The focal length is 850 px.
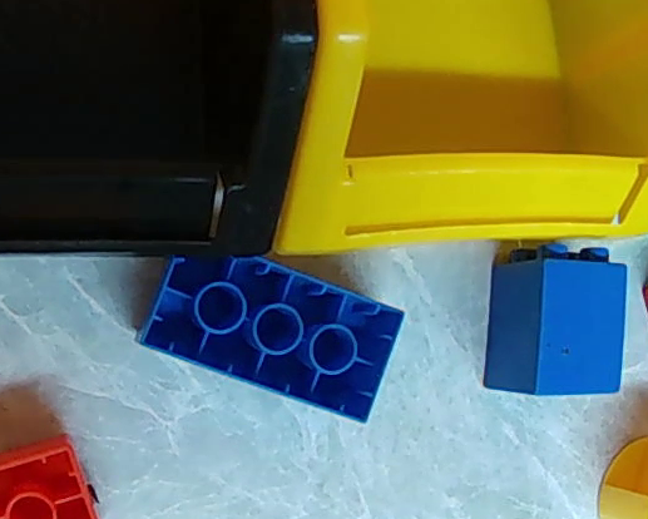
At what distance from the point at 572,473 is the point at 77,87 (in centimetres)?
20.1

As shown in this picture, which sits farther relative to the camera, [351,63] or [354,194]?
[354,194]

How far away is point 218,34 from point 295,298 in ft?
0.24

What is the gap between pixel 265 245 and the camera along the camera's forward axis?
0.673 feet

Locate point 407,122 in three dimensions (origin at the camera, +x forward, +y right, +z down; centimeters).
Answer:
(25.2, 2.6, -4.0)

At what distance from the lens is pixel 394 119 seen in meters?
0.25

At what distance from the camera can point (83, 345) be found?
0.735 ft

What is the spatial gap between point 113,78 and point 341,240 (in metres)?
0.08

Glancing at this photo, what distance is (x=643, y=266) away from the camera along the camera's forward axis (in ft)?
0.92

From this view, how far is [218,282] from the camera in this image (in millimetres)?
214

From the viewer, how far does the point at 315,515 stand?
0.792ft

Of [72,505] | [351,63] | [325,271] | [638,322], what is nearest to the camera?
[351,63]

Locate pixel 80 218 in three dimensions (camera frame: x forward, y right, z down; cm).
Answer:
(19.0, -5.6, -0.9)

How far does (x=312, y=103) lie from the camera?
17.6 centimetres

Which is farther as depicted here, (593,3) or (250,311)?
(593,3)

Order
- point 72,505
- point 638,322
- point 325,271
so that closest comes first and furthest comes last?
point 72,505
point 325,271
point 638,322

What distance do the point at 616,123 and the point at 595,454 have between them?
11.0 centimetres

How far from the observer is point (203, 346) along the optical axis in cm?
21.5

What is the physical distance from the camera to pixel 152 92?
0.23 meters

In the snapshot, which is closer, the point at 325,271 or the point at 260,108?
the point at 260,108

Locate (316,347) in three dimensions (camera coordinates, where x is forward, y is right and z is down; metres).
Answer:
(0.224, -0.001, 0.023)

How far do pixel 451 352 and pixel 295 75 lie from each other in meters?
0.12

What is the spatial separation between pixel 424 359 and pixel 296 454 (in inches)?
1.87
